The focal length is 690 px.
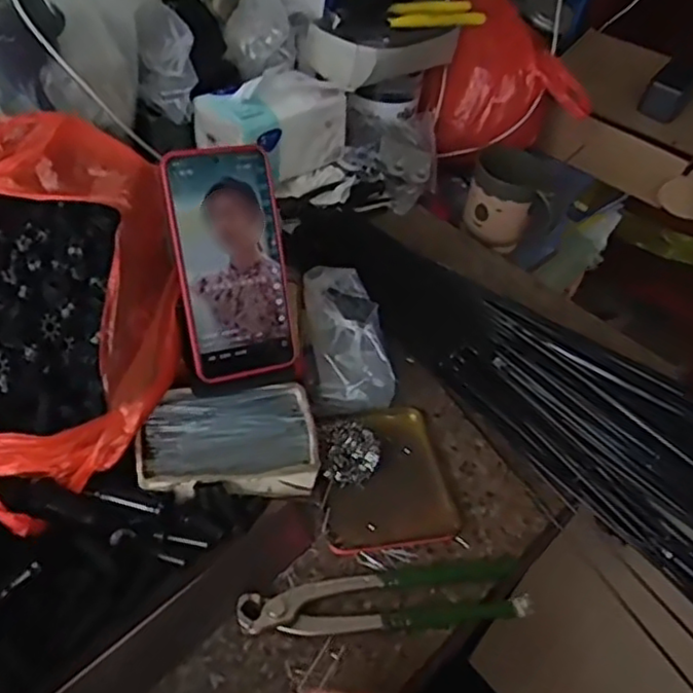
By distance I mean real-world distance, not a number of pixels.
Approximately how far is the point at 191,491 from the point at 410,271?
0.300m

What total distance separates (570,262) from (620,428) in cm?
61.5

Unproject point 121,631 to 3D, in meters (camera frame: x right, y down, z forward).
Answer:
(-0.138, 0.175, 0.426)

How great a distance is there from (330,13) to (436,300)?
390mm

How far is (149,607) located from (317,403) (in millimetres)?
205

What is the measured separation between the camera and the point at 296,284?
0.621m

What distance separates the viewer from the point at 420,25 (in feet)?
2.731

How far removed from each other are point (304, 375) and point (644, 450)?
0.281 metres

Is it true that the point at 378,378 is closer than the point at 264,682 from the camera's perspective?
No

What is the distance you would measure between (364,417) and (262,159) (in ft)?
0.736

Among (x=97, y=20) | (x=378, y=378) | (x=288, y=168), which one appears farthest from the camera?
(x=288, y=168)

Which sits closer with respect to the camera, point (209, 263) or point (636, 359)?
point (209, 263)

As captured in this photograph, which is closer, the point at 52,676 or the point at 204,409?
the point at 52,676

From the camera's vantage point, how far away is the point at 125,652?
42.4cm

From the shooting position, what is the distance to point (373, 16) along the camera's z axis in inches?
32.55

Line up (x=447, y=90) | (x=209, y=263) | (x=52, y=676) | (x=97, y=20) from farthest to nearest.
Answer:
(x=447, y=90) > (x=97, y=20) > (x=209, y=263) > (x=52, y=676)

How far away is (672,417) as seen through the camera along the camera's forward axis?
1.904 feet

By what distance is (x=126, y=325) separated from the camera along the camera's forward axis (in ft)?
1.578

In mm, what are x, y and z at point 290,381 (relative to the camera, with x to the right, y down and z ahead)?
(-45, 28, 553)

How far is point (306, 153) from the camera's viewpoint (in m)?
0.768

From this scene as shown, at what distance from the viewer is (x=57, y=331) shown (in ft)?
1.644

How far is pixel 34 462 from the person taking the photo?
437mm

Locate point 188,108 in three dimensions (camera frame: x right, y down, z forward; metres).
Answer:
(-0.165, -0.249, 0.722)
